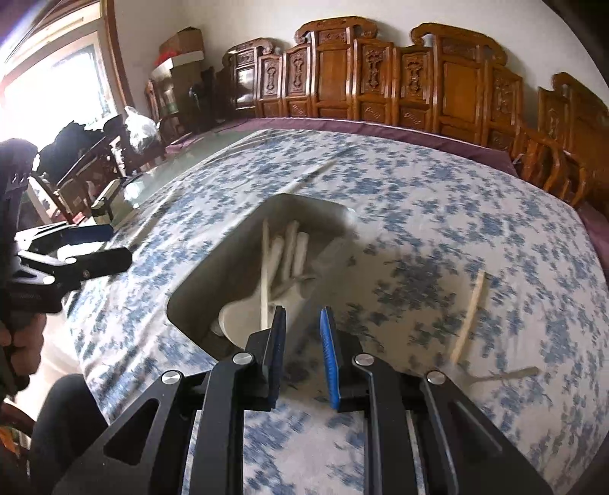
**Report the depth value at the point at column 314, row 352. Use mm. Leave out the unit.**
204

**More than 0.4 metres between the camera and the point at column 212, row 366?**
no

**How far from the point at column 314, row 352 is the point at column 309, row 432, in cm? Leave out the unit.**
7.6

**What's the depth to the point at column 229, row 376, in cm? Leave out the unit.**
6.4

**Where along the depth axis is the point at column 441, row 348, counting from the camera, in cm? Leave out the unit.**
18.4

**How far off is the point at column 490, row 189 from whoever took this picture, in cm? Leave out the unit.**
35.7

